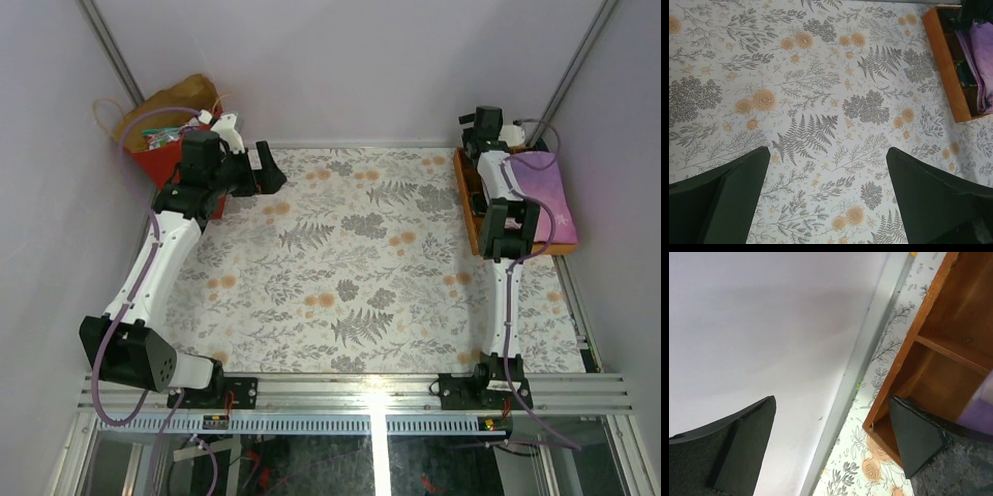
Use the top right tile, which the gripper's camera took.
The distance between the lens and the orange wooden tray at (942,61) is 57 cm.
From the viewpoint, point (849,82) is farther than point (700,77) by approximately 11 cm.
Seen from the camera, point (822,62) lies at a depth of 47 cm.
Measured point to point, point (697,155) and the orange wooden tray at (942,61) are 65 cm apart.
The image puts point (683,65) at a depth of 36 cm.
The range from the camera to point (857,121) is 47 cm.
